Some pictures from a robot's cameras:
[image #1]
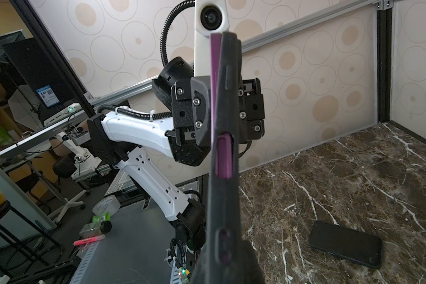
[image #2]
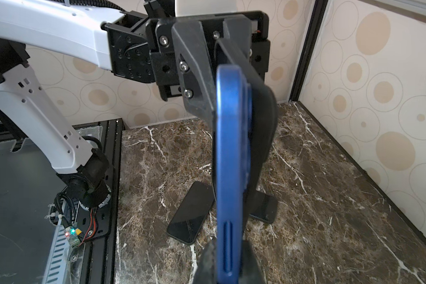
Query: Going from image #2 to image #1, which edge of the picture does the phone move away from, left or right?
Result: Left.
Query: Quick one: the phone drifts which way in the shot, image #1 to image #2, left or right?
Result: Left.
